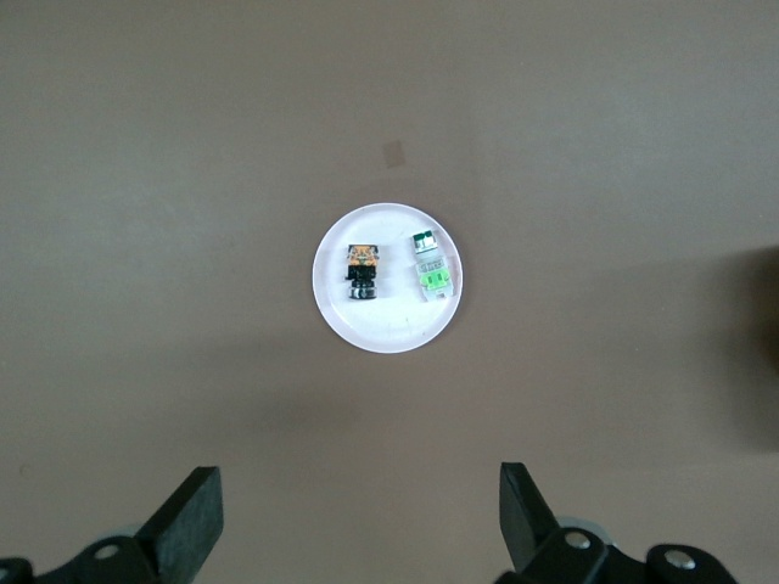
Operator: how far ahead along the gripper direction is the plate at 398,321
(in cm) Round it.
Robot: 44cm
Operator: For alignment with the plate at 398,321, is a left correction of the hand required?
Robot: No
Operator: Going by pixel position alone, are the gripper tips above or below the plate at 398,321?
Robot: Below
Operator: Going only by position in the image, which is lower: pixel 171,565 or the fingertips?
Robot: Pixel 171,565
